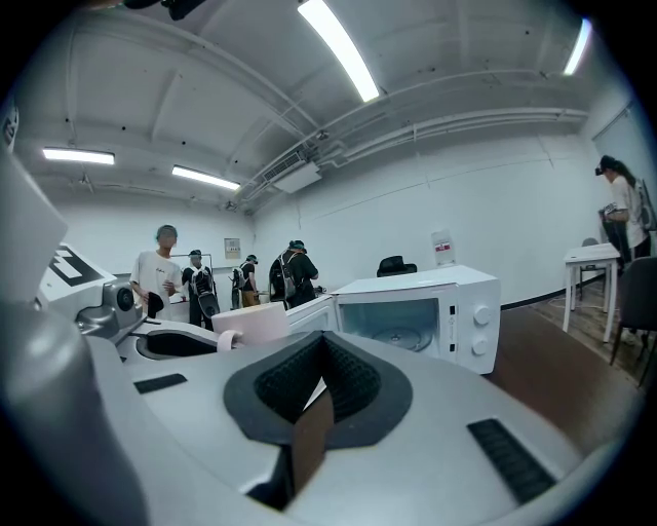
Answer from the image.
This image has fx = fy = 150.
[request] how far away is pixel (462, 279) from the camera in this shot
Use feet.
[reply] roughly 1.0 ft
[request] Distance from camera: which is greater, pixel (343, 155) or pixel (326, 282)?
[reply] pixel (326, 282)
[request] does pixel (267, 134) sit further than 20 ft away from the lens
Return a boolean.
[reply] false
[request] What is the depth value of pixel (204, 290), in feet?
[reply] roughly 7.8 ft
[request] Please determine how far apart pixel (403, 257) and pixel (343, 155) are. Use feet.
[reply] roughly 6.2 ft
